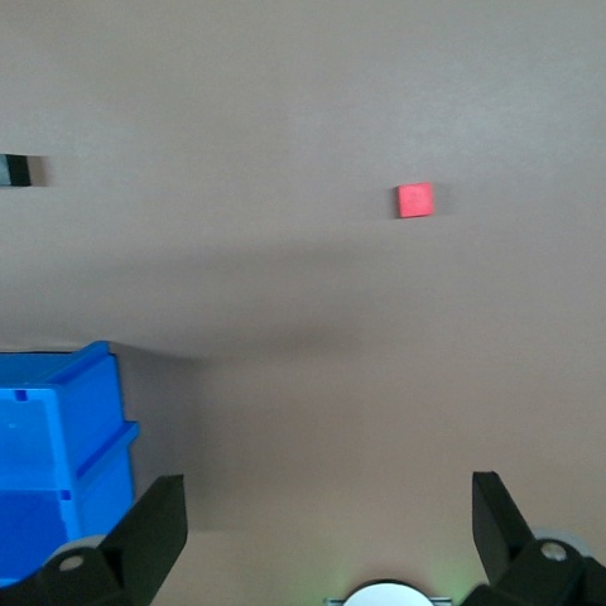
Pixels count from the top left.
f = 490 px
* **width of the red cube at x=414, y=200 in scene (cm):** 4
* **distance camera to the black cube at x=3, y=169 (cm):** 55
